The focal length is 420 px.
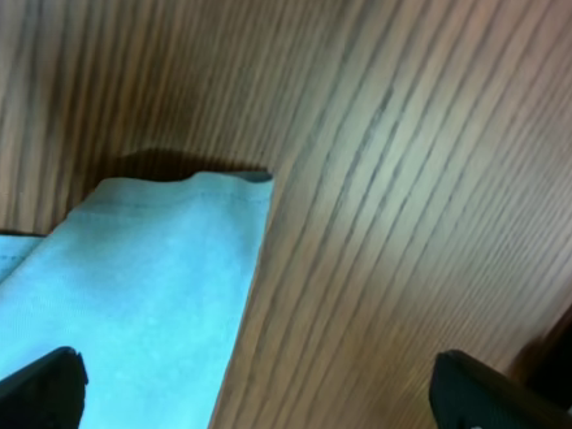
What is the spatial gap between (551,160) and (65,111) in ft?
0.668

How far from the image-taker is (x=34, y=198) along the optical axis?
145 mm

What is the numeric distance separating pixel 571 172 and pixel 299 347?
0.501ft

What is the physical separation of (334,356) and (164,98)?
0.153 metres

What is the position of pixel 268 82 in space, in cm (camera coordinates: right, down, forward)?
(-0.6, -4.7, 14.9)

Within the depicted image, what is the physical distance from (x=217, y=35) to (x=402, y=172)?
0.092m

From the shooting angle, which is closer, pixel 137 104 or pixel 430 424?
pixel 137 104

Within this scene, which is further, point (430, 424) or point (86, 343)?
point (430, 424)

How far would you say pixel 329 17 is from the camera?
0.476 feet

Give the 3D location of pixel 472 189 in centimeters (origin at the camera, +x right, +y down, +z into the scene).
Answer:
(8.3, -1.1, 19.4)

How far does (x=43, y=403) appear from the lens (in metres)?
0.074

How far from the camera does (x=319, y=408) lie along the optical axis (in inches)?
9.28

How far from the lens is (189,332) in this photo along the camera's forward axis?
18.8 centimetres

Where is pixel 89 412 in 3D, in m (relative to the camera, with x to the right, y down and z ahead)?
(-0.094, 0.095, 0.194)

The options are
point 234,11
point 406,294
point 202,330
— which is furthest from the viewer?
point 406,294

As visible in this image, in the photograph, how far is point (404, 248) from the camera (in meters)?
0.200

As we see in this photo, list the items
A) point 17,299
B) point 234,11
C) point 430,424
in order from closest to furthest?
point 234,11 < point 17,299 < point 430,424

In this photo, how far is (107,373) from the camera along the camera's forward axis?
7.36 inches

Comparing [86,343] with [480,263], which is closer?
[86,343]

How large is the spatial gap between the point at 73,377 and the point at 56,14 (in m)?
0.105

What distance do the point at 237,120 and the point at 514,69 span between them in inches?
4.41

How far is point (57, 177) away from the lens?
0.144 meters

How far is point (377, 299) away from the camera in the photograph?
209mm
